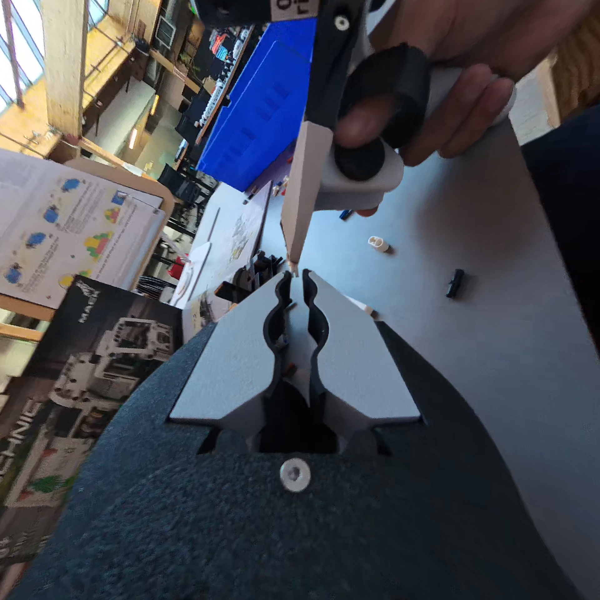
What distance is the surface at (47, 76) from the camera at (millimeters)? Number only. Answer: 4691
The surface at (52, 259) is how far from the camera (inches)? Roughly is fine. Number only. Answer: 19
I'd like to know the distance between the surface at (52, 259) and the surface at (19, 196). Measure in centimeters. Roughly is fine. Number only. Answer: 16
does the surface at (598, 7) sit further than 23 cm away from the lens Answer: yes
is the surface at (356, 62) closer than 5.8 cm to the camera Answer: no
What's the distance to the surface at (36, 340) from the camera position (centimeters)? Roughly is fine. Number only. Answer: 453
